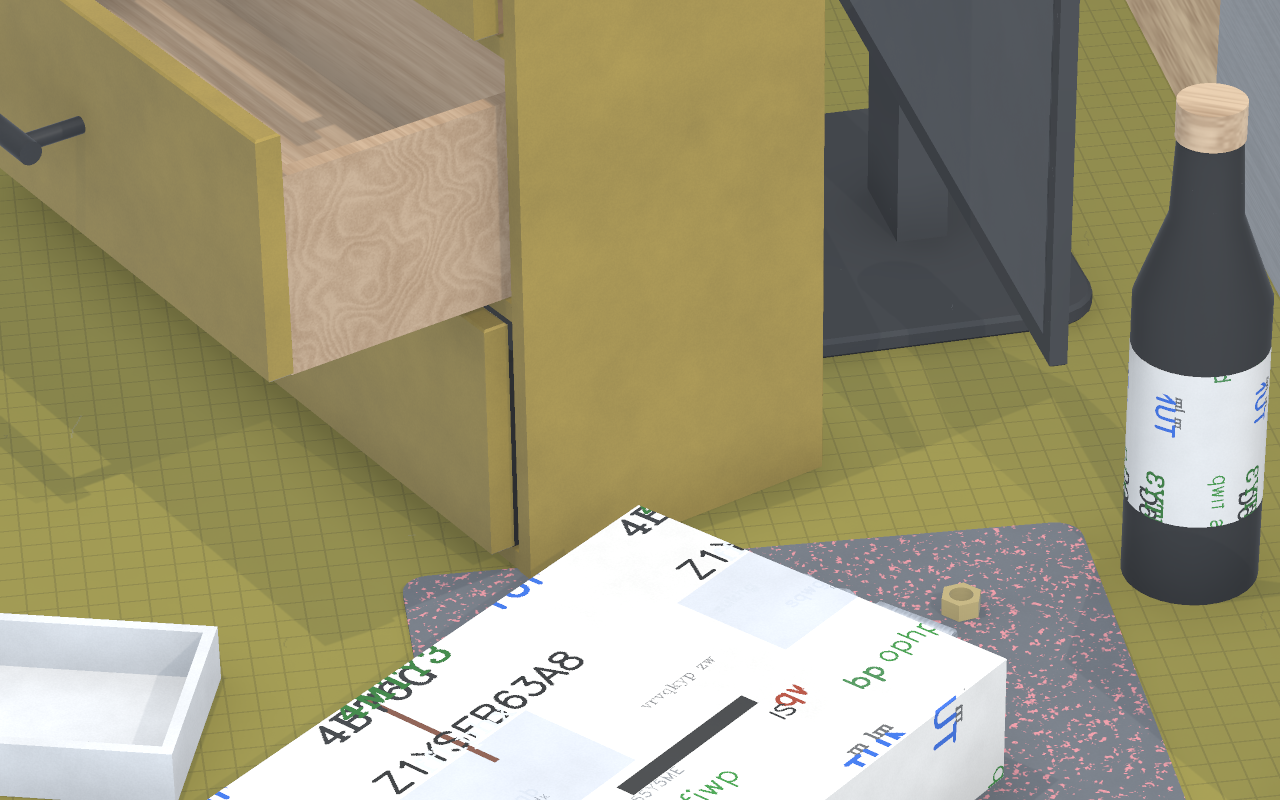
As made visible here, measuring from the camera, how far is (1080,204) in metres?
2.54

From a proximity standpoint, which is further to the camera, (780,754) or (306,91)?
(306,91)

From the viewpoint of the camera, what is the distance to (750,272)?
2.26 meters

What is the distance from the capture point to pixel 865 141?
101.64 inches

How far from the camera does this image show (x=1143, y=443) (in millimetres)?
2212

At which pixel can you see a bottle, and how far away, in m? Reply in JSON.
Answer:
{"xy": [1199, 372], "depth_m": 2.179}

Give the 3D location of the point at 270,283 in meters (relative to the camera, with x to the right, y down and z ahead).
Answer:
(-0.151, -0.048, 2.120)

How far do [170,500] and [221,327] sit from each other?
0.591 ft

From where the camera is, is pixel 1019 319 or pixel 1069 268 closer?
pixel 1069 268

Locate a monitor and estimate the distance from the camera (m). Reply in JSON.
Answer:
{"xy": [993, 159], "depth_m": 2.258}

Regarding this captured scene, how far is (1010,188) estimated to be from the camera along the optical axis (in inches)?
88.02

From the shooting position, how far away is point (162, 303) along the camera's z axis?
2474mm

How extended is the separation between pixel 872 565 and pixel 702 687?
8.04 inches

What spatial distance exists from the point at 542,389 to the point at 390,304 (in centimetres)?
8.8

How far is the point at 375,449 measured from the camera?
2.32 meters

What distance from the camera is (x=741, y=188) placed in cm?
223.4

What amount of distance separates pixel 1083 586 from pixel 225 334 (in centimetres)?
39.1

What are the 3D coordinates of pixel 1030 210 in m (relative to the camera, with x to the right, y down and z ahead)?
(0.166, -0.081, 2.208)
